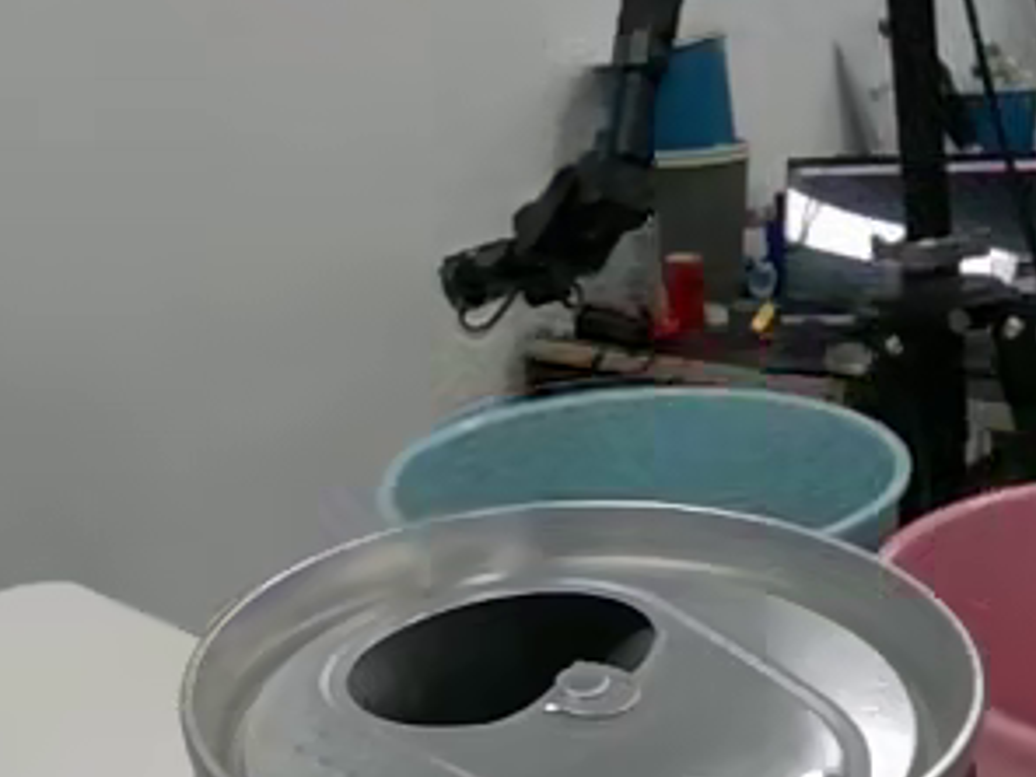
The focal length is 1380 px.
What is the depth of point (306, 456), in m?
1.783
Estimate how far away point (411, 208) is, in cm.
184.3
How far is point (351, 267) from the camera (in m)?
1.787
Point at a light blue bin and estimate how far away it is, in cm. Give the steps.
Pixel: (792, 460)
Opposite edges: (406, 449), (909, 472)
Size in the image = √((909 - 406)² + (472 - 449)²) = 504 px
Actual size ≈ 16.3 cm
Depth = focal length × actual size / size in the image = 1380 × 16.3 / 504 = 44.6 cm
